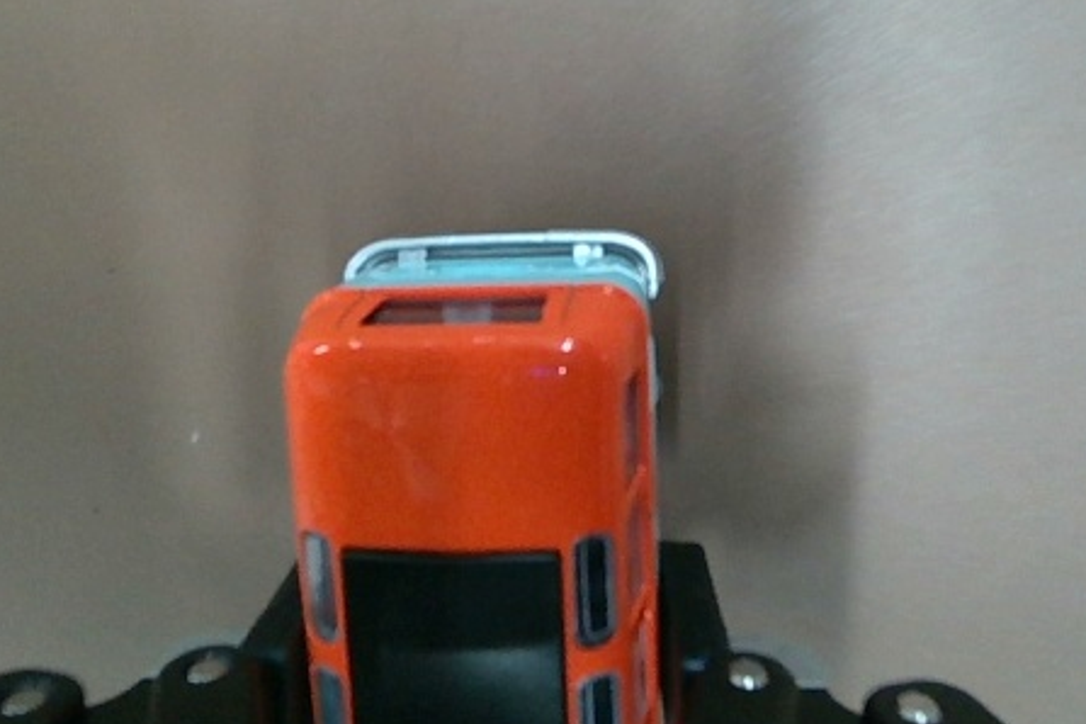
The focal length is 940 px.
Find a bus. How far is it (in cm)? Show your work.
Pixel: (474, 387)
Edges: (300, 532), (655, 530)
Span in the image = √((655 − 300)² + (532 − 530)²) = 355 px
Physical span ≈ 4.6 cm
Depth = focal length × physical span / span in the image = 940 × 4.6 / 355 = 12.2 cm
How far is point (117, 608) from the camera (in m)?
0.192
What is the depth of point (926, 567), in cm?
17.0
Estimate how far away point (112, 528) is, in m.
0.189
